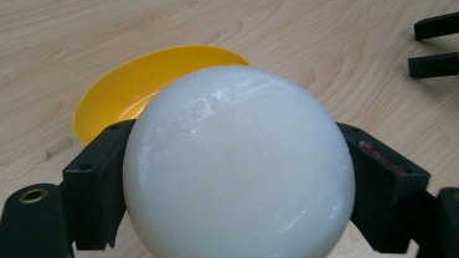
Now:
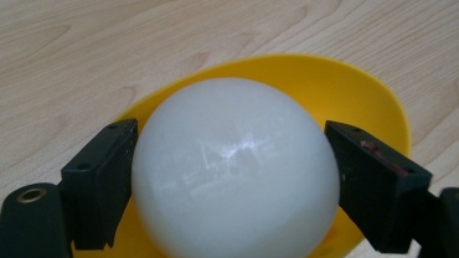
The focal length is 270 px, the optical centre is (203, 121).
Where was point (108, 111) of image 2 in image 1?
hidden
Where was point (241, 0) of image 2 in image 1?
[176, 29]
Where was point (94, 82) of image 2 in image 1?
[81, 81]
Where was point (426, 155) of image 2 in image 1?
hidden
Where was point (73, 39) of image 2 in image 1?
[64, 56]
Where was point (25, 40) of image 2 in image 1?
[30, 58]
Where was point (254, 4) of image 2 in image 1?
[185, 31]
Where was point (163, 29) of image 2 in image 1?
[125, 48]
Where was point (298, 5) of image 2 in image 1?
[214, 31]
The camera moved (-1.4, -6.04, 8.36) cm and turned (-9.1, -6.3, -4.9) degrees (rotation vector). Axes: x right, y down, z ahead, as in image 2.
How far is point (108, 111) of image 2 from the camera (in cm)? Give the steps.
Same point in image 1: hidden, so can't triangulate
Depth by eye ~ 15.4 cm
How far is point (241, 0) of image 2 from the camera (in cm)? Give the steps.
Same point in image 1: (176, 29)
Lens distortion: small
Without the rotation = (176, 29) rotated by (9.1, 6.3, 4.9) degrees = (215, -22)
Shift in x = 215 - 241 = -26 px
Pixels from centre = 215 - 203 = 12 px
Depth = (focal length * move right - pixels from centre * move ahead) / shift = (270 * (-1.4) - 12 * 8.36) / (-26) = (-378 - 100.32) / (-26) = -478.32 / (-26) = 18.4 cm
